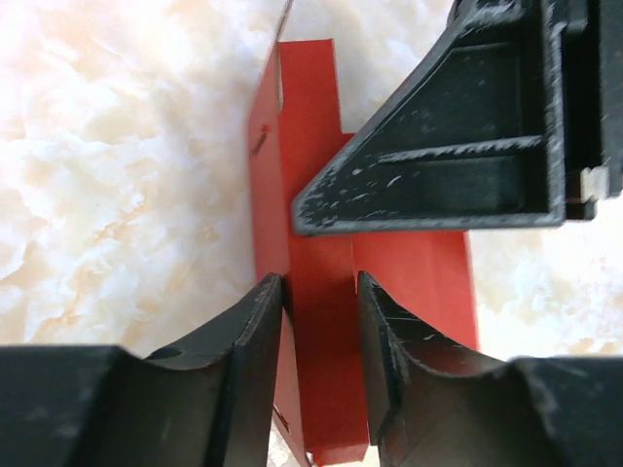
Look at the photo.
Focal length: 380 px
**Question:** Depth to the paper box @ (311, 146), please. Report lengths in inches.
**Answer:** 6 in

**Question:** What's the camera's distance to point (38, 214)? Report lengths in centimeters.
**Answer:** 18 cm

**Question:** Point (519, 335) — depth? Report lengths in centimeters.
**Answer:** 27 cm

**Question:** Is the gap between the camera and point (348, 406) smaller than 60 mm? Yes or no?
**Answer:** no

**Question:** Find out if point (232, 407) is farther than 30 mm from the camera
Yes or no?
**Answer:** yes

